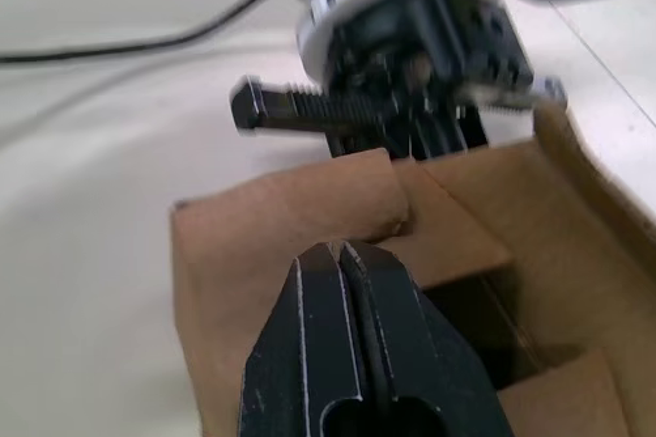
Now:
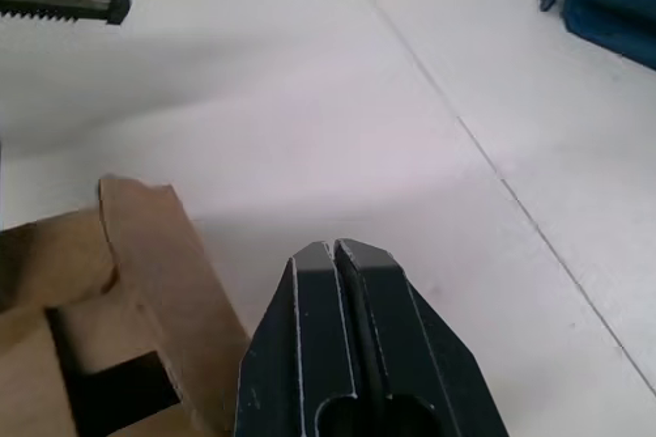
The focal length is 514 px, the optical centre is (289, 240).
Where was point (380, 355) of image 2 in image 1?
on the gripper
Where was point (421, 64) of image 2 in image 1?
[594, 48]
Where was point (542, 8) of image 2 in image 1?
out of view
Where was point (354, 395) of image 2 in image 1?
on the gripper
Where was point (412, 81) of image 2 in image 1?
[587, 65]
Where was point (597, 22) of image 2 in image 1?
out of view
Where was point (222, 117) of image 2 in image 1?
hidden
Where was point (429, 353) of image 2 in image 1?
on the gripper
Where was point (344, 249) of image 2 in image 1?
on the gripper
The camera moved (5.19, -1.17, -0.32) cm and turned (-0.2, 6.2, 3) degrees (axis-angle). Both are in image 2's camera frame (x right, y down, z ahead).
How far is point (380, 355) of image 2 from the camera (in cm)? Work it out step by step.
Match in image 1: it moves with the camera, so can't triangulate
Estimated depth ≈ 6.5 cm
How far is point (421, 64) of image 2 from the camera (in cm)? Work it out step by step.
Match in image 1: (594, 48)
Lens distortion: small
With the camera's turn undone = (594, 48) rotated by (0.2, -6.2, -3) degrees = (514, 43)
Disparity in x = 514 - 421 = 93 px
Pixels from centre = 514 - 289 = 225 px
Depth = (focal length × move right - pixels from centre × move ahead) / disparity = (514 × 5.19 - 225 × (-0.32)) / 93 = (2667.66 - (-72)) / 93 = 2739.66 / 93 = 29.5 cm
